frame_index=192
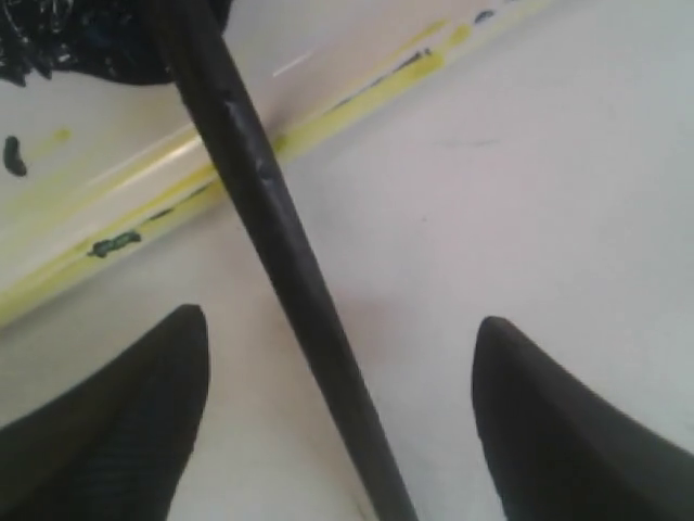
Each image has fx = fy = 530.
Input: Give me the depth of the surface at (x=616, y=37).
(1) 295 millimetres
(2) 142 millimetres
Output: 2
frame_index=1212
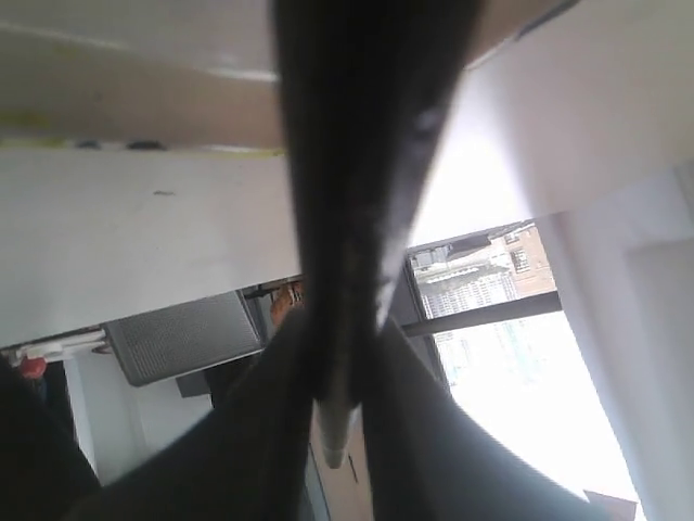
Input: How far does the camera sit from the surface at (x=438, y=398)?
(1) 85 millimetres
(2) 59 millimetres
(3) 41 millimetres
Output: 1
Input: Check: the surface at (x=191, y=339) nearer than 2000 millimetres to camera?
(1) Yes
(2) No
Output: 1
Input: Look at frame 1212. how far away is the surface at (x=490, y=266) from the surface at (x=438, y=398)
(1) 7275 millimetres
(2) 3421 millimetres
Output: 2
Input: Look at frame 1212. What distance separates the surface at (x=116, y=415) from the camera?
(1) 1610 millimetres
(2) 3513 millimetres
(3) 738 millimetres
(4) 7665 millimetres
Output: 2
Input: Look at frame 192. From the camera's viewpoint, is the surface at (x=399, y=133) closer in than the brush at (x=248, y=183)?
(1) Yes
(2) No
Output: 2
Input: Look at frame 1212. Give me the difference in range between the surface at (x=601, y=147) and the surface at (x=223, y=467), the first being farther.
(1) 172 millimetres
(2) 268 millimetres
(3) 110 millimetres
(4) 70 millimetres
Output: 2
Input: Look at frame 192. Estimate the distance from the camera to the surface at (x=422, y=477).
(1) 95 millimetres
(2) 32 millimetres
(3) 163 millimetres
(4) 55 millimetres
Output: 3
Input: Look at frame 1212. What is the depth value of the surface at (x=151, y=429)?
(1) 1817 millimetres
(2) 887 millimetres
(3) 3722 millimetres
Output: 3
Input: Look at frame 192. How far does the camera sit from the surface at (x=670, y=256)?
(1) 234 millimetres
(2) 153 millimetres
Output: 2
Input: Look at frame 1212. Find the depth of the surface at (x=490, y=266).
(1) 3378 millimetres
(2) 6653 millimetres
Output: 1
